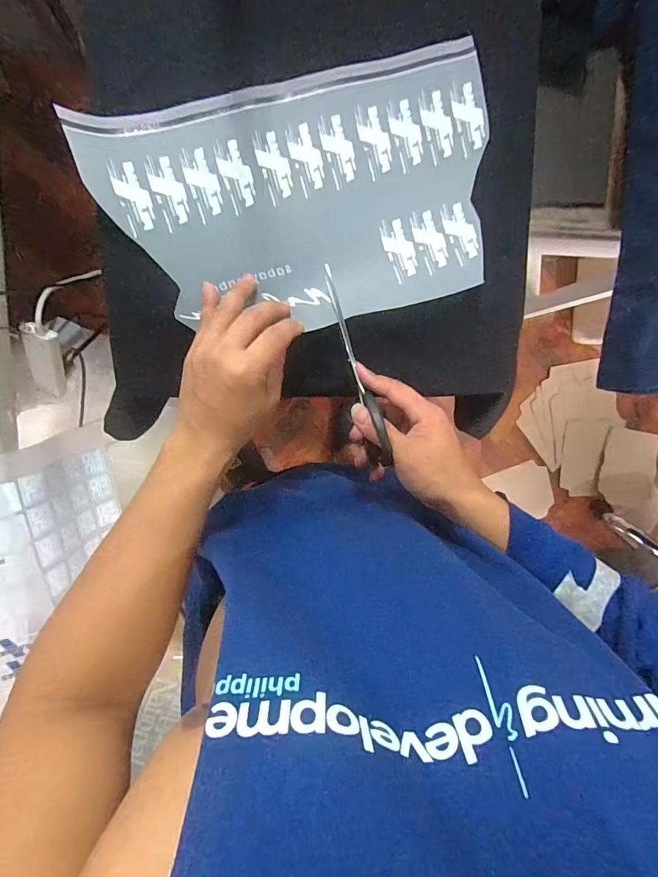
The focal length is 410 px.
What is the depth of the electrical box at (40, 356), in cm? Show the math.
Edge pixels: (34, 322), (53, 397)
True size ≈ 11.1 cm
Size in pixels = √((53 - 34)² + (397 - 322)²) = 77 px
Depth = focal length × true size / size in pixels = 410 × 11.1 / 77 = 59.1 cm
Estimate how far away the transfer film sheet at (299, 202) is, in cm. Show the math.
Edge pixels: (86, 189), (489, 120)
True size ≈ 36.5 cm
Size in pixels = √((489 - 86)² + (189 - 120)²) = 409 px
Depth = focal length × true size / size in pixels = 410 × 36.5 / 409 = 36.6 cm
